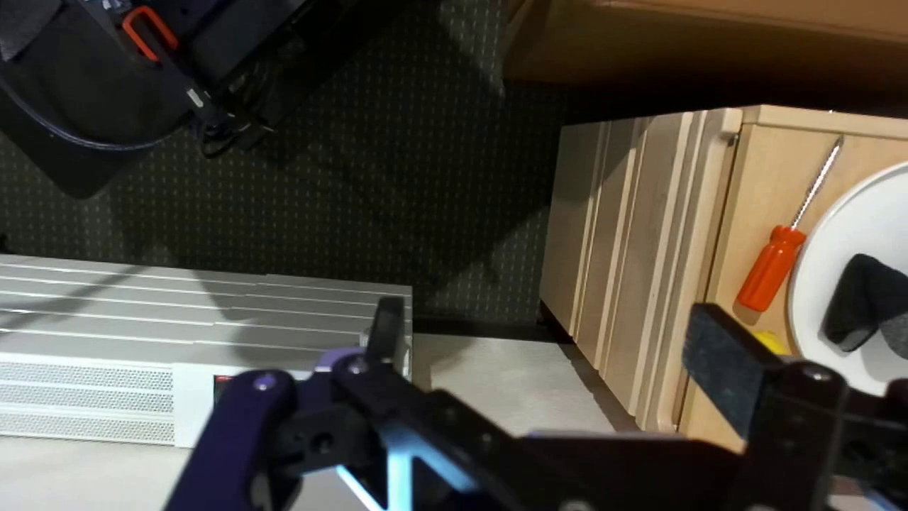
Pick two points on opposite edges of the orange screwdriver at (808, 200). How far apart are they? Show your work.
Real size: about 19.1 cm
Opposite edges: (749, 308), (844, 137)
Apparent size = sqrt((844 - 749)^2 + (308 - 137)^2) = 196 px
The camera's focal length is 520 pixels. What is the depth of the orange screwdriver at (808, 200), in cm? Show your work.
Depth = focal length * real size / apparent size = 520 * 19.1 / 196 = 50.7 cm
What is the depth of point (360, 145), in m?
1.219
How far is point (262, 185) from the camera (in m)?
1.221
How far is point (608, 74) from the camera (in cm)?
92.3
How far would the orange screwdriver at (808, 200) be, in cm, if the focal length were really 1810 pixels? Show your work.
Depth = focal length * real size / apparent size = 1810 * 19.1 / 196 = 176.4 cm
